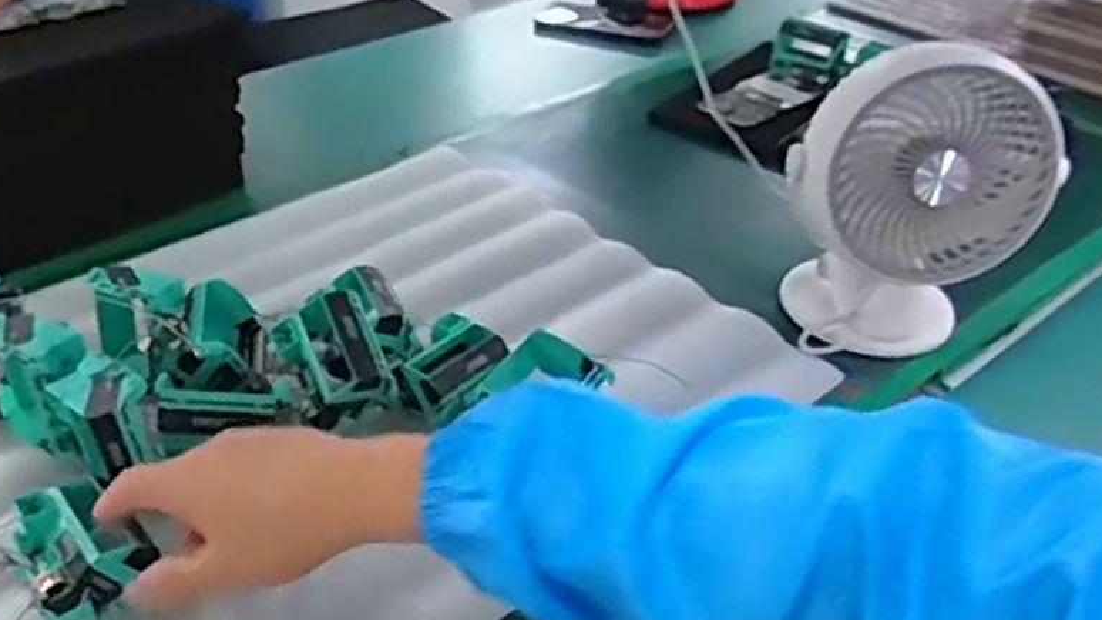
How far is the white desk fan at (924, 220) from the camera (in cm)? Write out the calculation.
Endpoints: (922, 43), (922, 355)
Physical size ≈ 20.4 cm
Apparent size = 355 - 43 = 312 px
Focal length ≈ 990 px
Distance from the camera = focal length · physical size / apparent size = 990 · 20.4 / 312 = 64.7 cm
